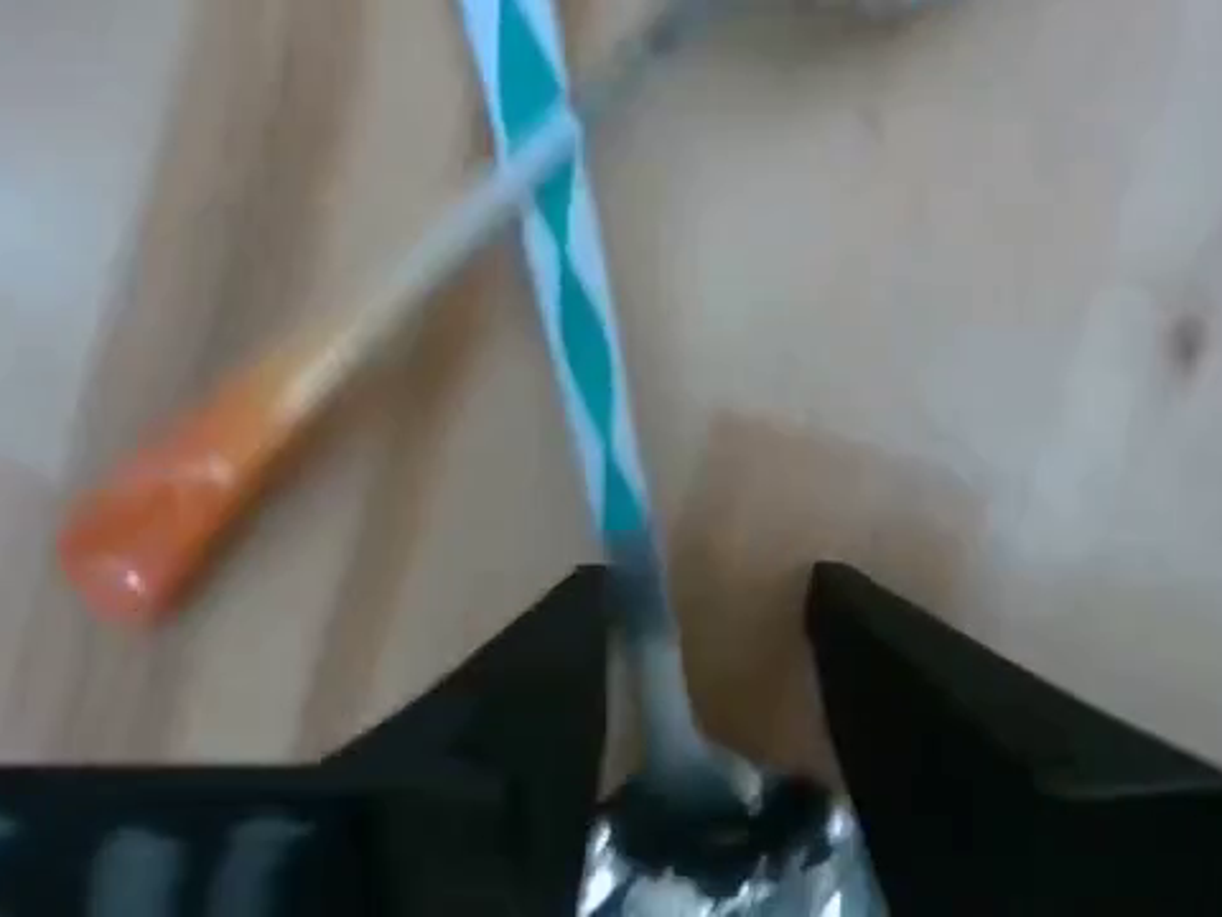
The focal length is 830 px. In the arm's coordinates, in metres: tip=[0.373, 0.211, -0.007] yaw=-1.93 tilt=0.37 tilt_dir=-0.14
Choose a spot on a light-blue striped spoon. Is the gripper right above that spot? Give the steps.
Light-blue striped spoon: pixel (571, 334)
Spot straight below the gripper: (718, 604)
Gap right in the picture ~ -0.018 m
Gap up in the picture ~ 0.033 m
Picture right, in the arm's axes = (cos(yaw), sin(yaw)) = (cos(-1.93), sin(-1.93)) = (-0.352, -0.936)
Picture up, in the arm's axes = (-sin(yaw), cos(yaw)) = (0.936, -0.352)
Move = gap right * picture right + gap up * picture up = -0.018 * (-0.352, -0.936) + 0.033 * (0.936, -0.352) = (0.037, 0.005) m
New position = tip + move = (0.373, 0.211) + (0.037, 0.005) = (0.410, 0.216) m
Length of the move = sqrt(0.037**2 + 0.005**2) = 0.037 m
Lined up (within 0.02 m)? 0.037 >= 0.02, so no
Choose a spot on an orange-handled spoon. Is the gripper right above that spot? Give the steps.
Orange-handled spoon: pixel (220, 464)
Spot straight below the gripper: (718, 604)
Gap right in the picture ~ -0.059 m
Gap up in the picture ~ 0.018 m
Picture right, in the arm's axes = (cos(yaw), sin(yaw)) = (cos(-1.93), sin(-1.93)) = (-0.352, -0.936)
Picture up, in the arm's axes = (-sin(yaw), cos(yaw)) = (0.936, -0.352)
Move = gap right * picture right + gap up * picture up = -0.059 * (-0.352, -0.936) + 0.018 * (0.936, -0.352) = (0.038, 0.049) m
New position = tip + move = (0.373, 0.211) + (0.038, 0.049) = (0.411, 0.260) m
Length of the move = sqrt(0.038**2 + 0.049**2) = 0.062 m
Lined up (within 0.02 m)? 0.062 >= 0.02, so no
